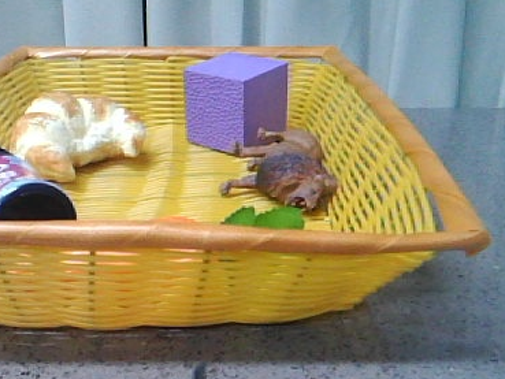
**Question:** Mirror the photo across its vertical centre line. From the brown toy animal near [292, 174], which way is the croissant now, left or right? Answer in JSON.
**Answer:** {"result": "right"}

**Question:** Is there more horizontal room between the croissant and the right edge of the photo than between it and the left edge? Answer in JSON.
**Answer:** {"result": "yes"}

